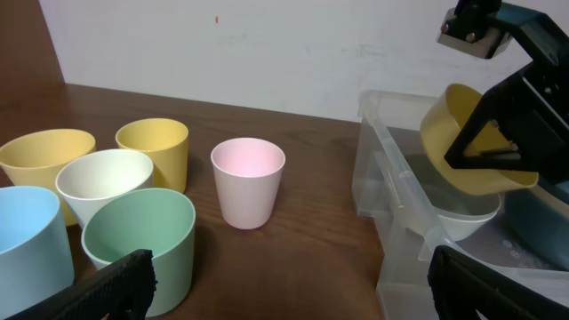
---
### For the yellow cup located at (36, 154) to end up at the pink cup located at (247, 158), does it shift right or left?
right

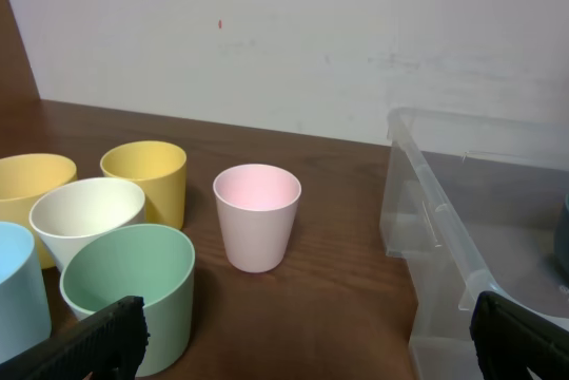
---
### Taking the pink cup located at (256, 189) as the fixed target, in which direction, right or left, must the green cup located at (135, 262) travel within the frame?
right

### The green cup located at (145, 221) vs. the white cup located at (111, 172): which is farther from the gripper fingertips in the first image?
the white cup

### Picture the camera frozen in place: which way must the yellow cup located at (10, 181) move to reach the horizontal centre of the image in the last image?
right

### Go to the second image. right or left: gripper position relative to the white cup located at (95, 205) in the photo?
right

